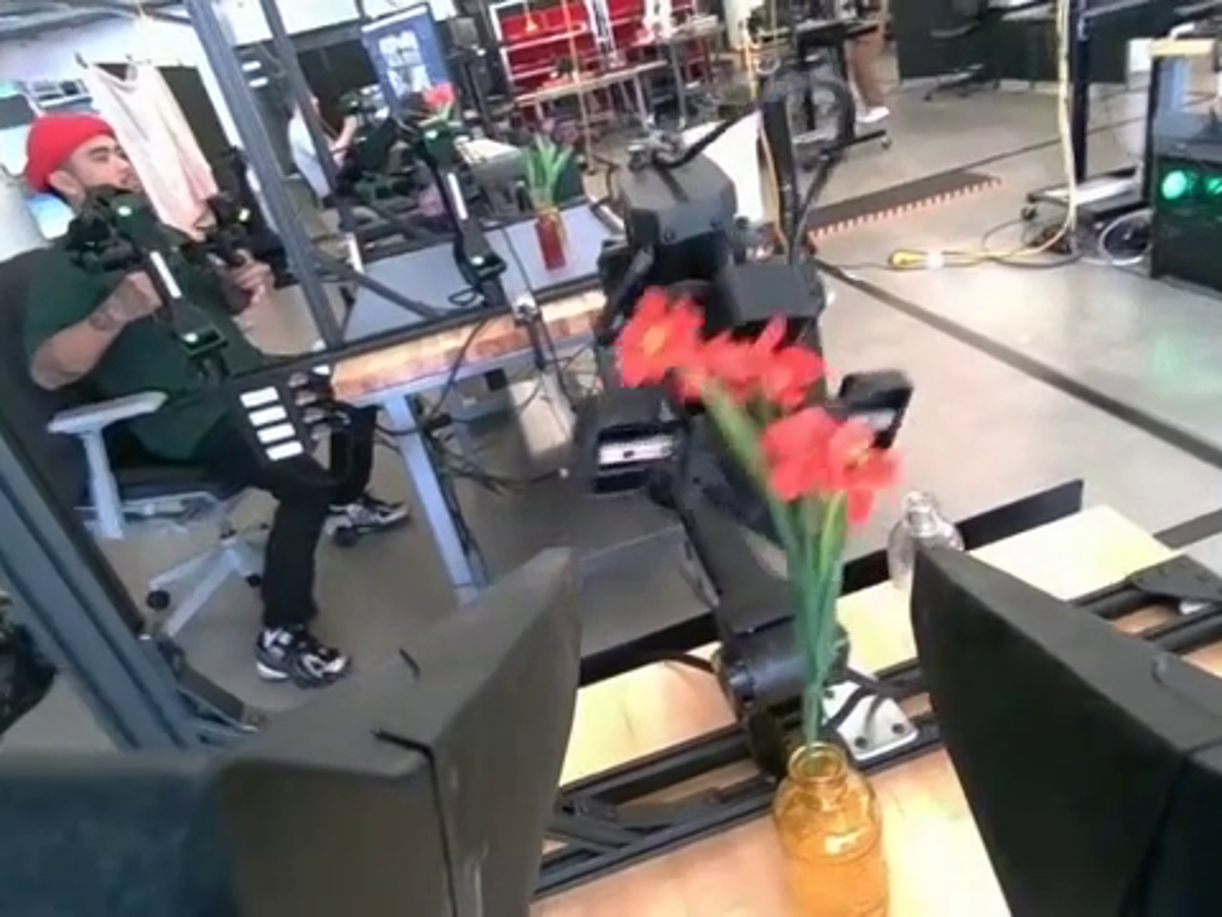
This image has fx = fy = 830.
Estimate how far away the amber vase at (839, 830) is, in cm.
48.8
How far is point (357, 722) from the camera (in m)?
0.063
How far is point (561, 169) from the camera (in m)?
2.201
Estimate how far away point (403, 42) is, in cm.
300.5
